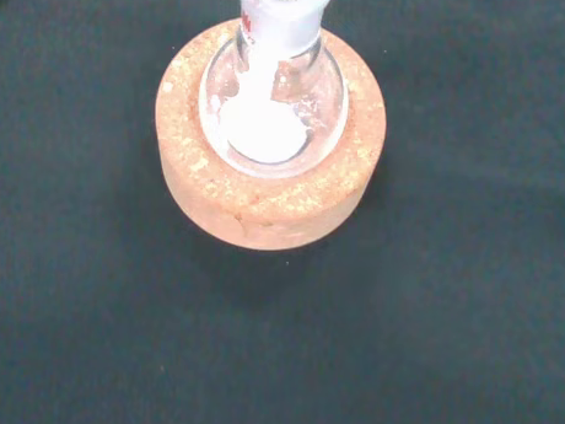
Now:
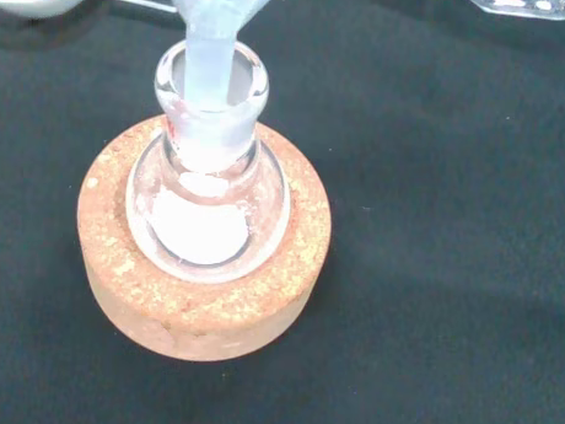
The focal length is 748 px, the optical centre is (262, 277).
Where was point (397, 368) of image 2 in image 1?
[445, 256]
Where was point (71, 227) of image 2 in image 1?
[149, 130]
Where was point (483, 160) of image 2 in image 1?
[534, 58]
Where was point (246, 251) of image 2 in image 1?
[307, 149]
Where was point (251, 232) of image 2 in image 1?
[311, 132]
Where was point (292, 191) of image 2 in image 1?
[350, 92]
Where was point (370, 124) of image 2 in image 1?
[424, 25]
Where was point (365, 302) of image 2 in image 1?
[416, 197]
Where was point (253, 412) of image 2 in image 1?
[314, 295]
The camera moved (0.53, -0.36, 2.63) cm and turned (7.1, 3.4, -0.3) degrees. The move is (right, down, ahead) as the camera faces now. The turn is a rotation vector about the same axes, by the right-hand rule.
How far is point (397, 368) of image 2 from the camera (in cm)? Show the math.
Same point in image 1: (445, 256)
Lens distortion: small
With the camera's turn undone = (445, 256) rotated by (-7.1, -3.4, 0.3) degrees = (399, 349)
Disparity in y = 349 - 368 = -19 px
Pixels from centre = 349 - 277 = 72 px
Depth = (focal length * move down - pixels from centre * move ahead) / disparity = (748 * (-0.36) - 72 * 2.63) / (-19) = (-269.28 - 189.36) / (-19) = -458.64 / (-19) = 24.1 cm
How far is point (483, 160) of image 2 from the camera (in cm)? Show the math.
Same point in image 1: (534, 58)
Lens distortion: small
With the camera's turn undone = (534, 58) rotated by (-7.1, -3.4, 0.3) degrees = (479, 160)
Disparity in x = 479 - 483 = -4 px, too small to triangulate
Estimated depth ~ 29.3 cm
